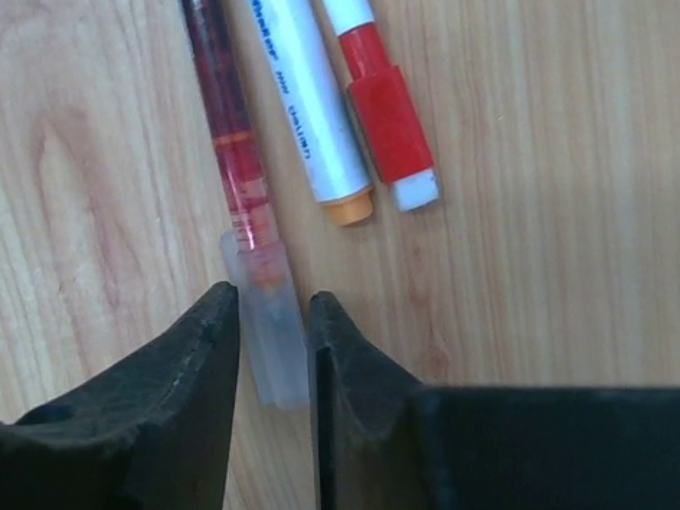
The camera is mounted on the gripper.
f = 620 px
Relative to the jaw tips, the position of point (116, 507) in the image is lower.
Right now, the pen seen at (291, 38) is 6.1cm from the gripper tips.
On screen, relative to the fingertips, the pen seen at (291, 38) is higher.
